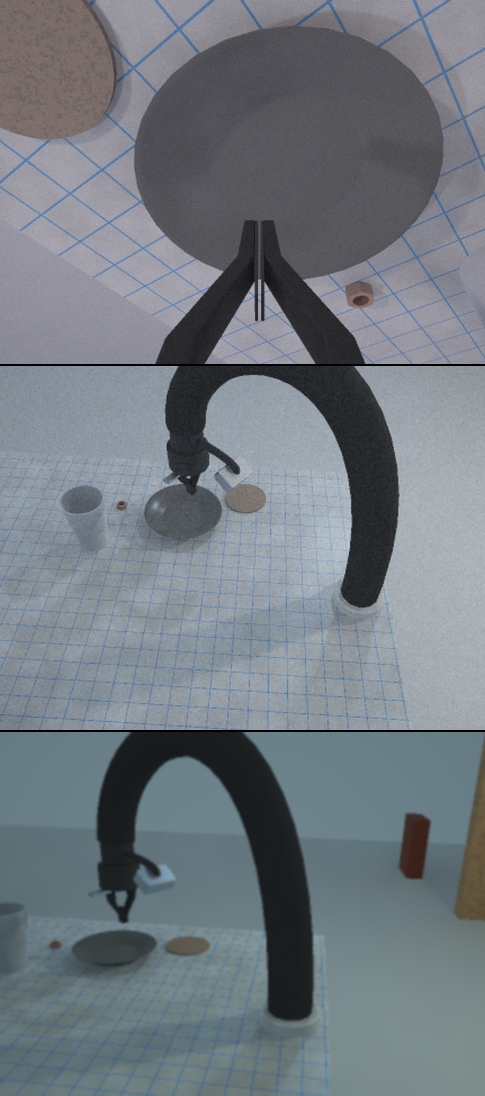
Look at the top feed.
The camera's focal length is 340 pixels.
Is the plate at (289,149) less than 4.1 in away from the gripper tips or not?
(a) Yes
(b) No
a
